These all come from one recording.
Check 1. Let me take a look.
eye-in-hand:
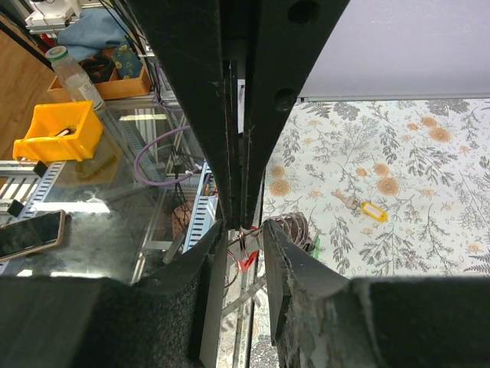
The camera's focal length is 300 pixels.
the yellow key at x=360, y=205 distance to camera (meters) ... 0.54
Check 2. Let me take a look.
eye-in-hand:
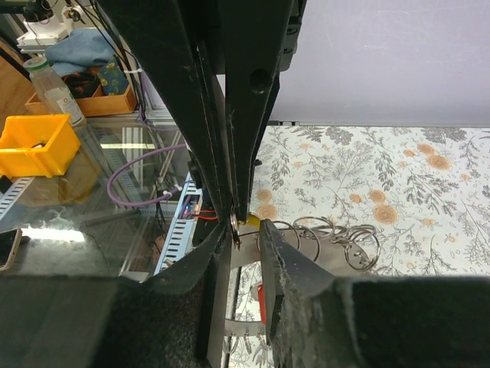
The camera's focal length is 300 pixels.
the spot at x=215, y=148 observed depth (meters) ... 0.12
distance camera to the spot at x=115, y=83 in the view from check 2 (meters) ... 0.78
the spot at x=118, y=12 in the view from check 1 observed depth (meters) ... 0.64
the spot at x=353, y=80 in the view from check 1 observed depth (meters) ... 0.74
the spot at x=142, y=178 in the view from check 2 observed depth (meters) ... 0.61
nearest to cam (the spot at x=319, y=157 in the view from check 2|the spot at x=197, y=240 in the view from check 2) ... spot at x=197, y=240 in the view from check 2
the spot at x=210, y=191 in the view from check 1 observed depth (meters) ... 0.60
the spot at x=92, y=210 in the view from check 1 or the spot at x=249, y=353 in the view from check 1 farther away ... spot at x=92, y=210 in the view from check 1
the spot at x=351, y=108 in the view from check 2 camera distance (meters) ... 0.72
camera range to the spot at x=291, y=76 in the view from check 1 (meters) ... 0.09
